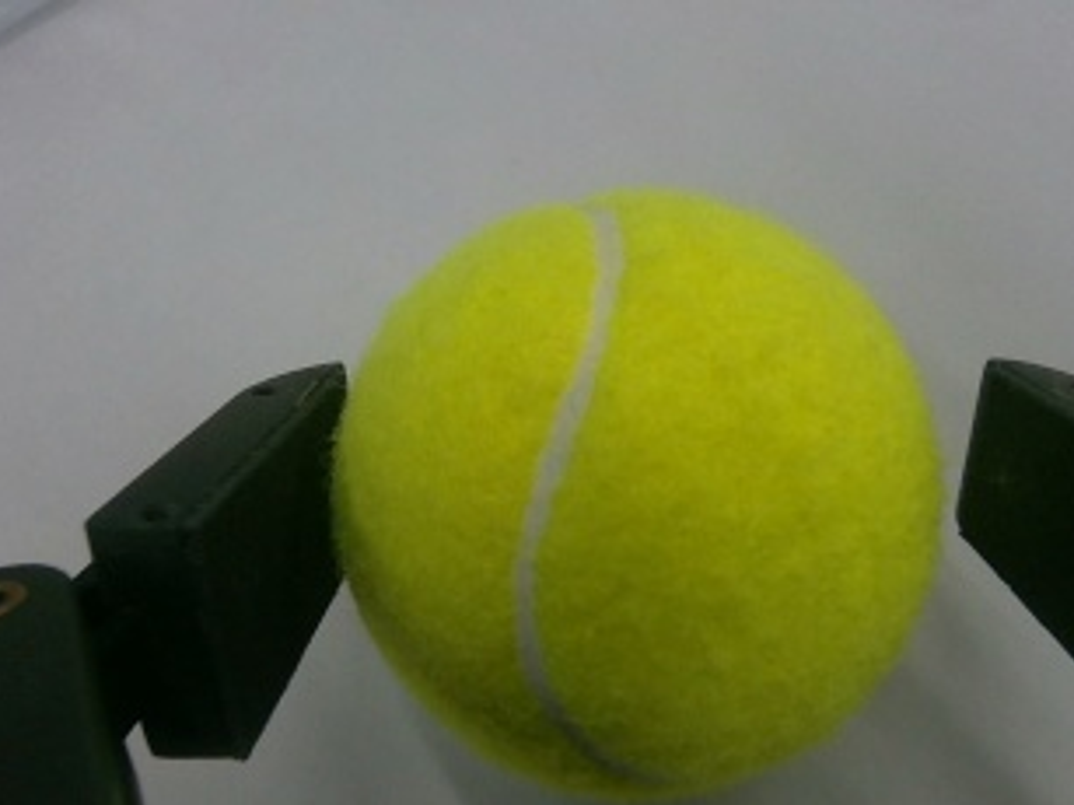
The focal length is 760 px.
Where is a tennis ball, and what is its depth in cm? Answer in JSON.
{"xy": [638, 453], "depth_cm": 6.1}
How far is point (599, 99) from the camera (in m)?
0.157
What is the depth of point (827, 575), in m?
0.064
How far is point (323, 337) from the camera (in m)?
0.140
